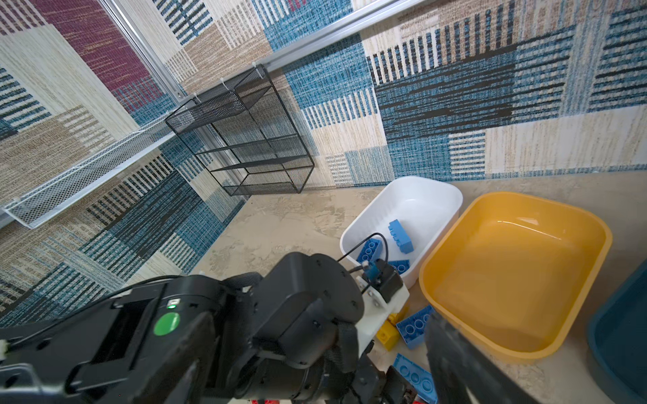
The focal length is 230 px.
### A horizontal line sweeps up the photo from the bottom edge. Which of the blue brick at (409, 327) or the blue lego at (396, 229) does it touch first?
The blue brick.

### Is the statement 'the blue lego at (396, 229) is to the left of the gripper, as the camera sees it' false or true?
False.

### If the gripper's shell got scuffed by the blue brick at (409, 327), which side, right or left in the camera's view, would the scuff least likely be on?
Left.

